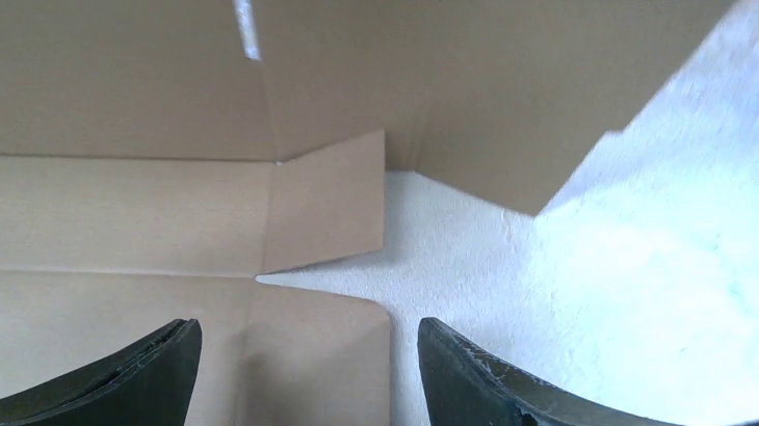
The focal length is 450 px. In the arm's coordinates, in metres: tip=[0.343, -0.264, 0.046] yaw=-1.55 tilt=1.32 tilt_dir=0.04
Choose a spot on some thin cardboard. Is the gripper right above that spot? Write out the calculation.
Thin cardboard: pixel (52, 254)
Going straight down, the gripper lands at: (315, 354)
Error right in the image ≈ -0.120 m
Error up in the image ≈ 0.047 m
Image right, in the arm's axes = (cos(yaw), sin(yaw)) = (cos(-1.55), sin(-1.55)) = (0.021, -1.000)
Image up, in the arm's axes = (-sin(yaw), cos(yaw)) = (1.000, 0.021)
Move = error right × image right + error up × image up = -0.120 × (0.021, -1.000) + 0.047 × (1.000, 0.021) = (0.044, 0.121) m
Target = tip + move = (0.343, -0.264) + (0.044, 0.121) = (0.387, -0.143) m
Length of the move = √(0.044² + 0.121²) = 0.129 m
Lined up (within 0.02 m)? 0.129 ≥ 0.02, so no
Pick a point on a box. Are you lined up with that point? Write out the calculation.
Box: pixel (137, 145)
Going straight down, the gripper lands at: (315, 354)
Error right in the image ≈ -0.083 m
Error up in the image ≈ 0.094 m
Image right, in the arm's axes = (cos(yaw), sin(yaw)) = (cos(-1.55), sin(-1.55)) = (0.021, -1.000)
Image up, in the arm's axes = (-sin(yaw), cos(yaw)) = (1.000, 0.021)
Move = error right × image right + error up × image up = -0.083 × (0.021, -1.000) + 0.094 × (1.000, 0.021) = (0.092, 0.085) m
Target = tip + move = (0.343, -0.264) + (0.092, 0.085) = (0.435, -0.179) m
Length of the move = √(0.092² + 0.085²) = 0.125 m
Lined up (within 0.02 m)? 0.125 ≥ 0.02, so no
